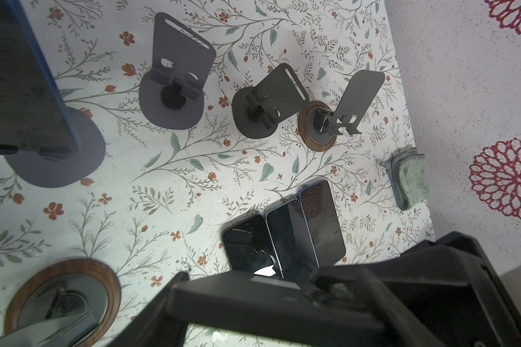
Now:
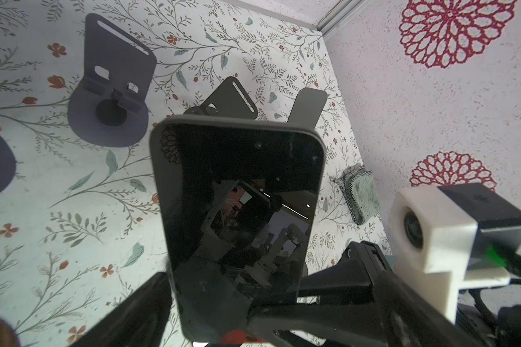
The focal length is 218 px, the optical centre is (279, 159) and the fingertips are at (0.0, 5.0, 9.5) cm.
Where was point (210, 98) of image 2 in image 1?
[262, 84]
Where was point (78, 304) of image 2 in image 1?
[156, 260]
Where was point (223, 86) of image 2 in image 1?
[276, 72]
